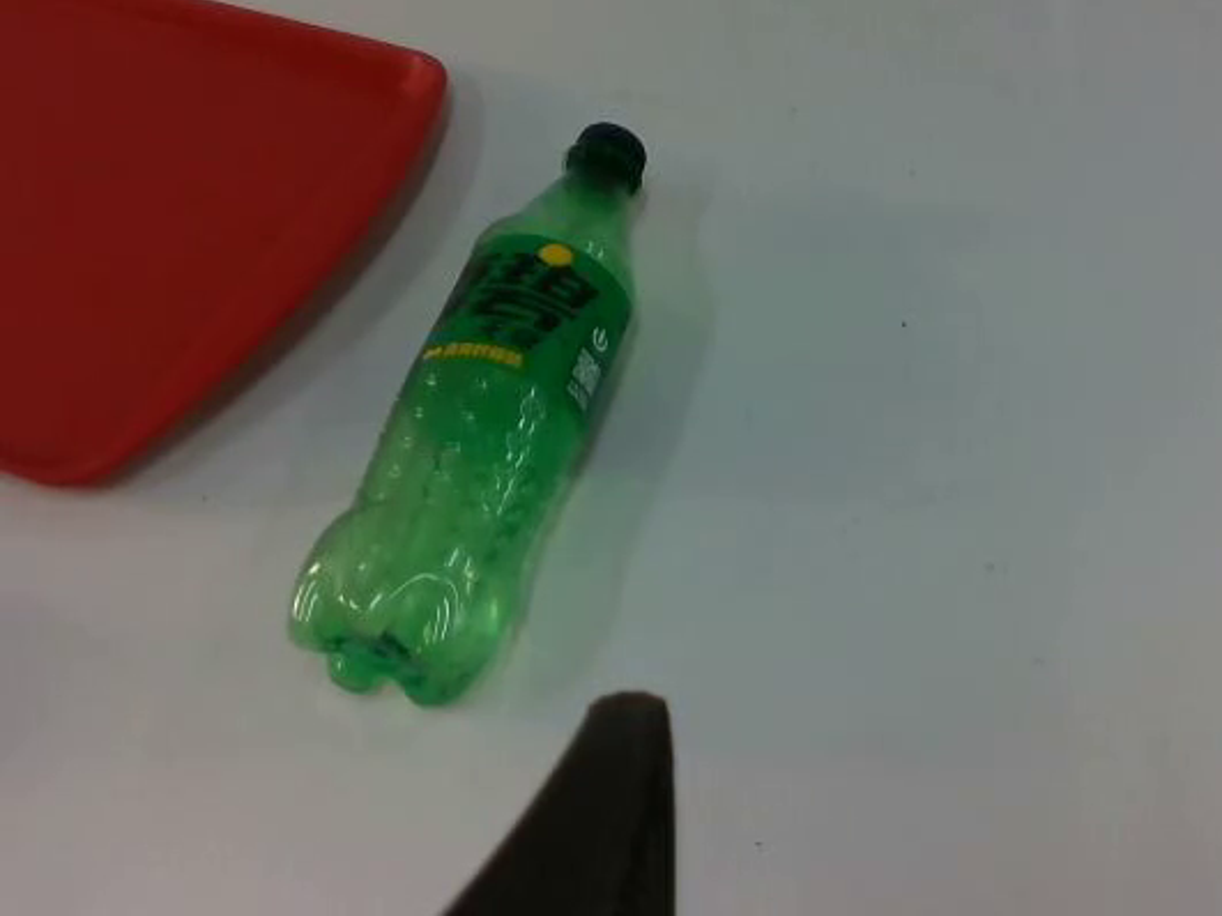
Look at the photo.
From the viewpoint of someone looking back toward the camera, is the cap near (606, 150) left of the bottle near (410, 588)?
Yes
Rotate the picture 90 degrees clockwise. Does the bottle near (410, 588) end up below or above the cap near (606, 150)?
Above
